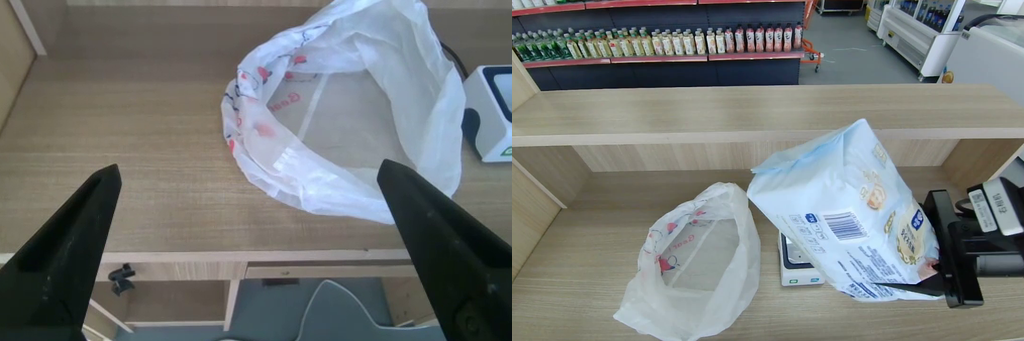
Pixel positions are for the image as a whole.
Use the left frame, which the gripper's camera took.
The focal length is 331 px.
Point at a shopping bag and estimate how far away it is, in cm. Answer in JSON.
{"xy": [428, 101], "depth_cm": 37.4}
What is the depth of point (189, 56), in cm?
49.8
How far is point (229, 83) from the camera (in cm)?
43.1
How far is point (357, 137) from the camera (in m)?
0.427
